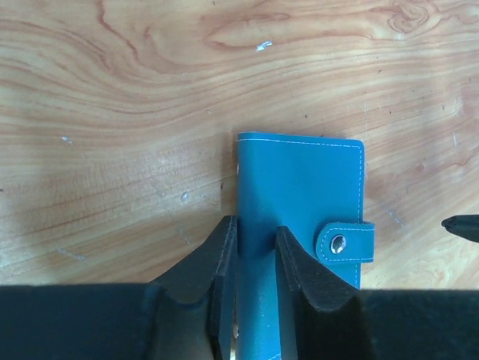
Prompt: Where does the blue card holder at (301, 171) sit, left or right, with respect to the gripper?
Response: Right.

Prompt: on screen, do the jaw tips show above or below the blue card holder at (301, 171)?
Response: Below.

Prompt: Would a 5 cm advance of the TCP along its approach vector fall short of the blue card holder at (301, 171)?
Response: No.

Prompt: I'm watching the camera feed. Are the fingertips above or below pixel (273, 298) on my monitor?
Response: Above.

